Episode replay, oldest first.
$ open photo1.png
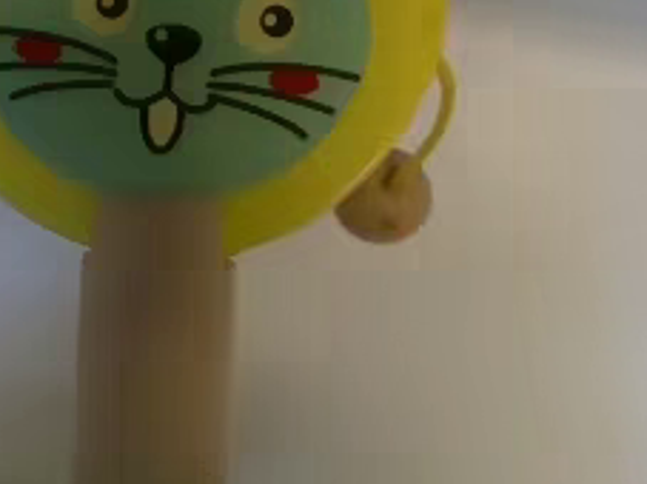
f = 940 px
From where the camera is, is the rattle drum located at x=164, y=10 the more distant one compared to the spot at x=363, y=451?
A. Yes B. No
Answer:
B. No
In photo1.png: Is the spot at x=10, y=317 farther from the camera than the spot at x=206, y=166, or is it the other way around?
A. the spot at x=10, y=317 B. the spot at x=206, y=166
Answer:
A. the spot at x=10, y=317
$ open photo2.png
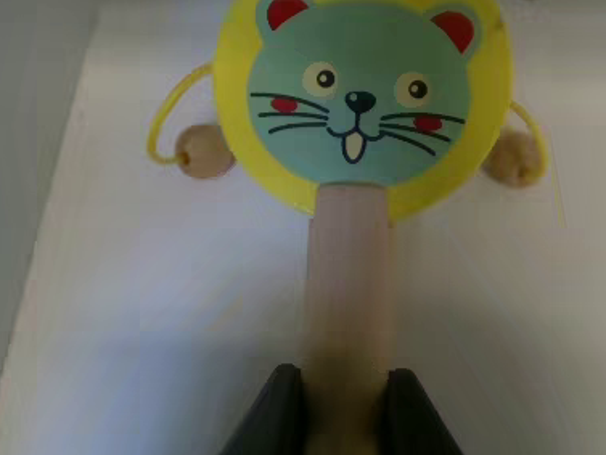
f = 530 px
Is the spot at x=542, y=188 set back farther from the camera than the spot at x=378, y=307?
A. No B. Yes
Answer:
B. Yes
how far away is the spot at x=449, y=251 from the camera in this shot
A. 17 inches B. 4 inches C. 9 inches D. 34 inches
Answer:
B. 4 inches
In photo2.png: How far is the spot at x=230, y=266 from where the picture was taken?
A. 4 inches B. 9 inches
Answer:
A. 4 inches
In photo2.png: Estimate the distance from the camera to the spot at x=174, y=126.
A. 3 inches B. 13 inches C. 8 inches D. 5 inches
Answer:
D. 5 inches
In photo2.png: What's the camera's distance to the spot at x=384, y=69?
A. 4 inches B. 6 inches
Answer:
A. 4 inches
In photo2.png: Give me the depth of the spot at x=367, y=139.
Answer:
4 inches.
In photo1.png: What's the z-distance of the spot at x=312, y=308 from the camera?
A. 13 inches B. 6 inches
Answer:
B. 6 inches
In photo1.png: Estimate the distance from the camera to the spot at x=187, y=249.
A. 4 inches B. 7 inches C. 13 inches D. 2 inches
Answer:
A. 4 inches
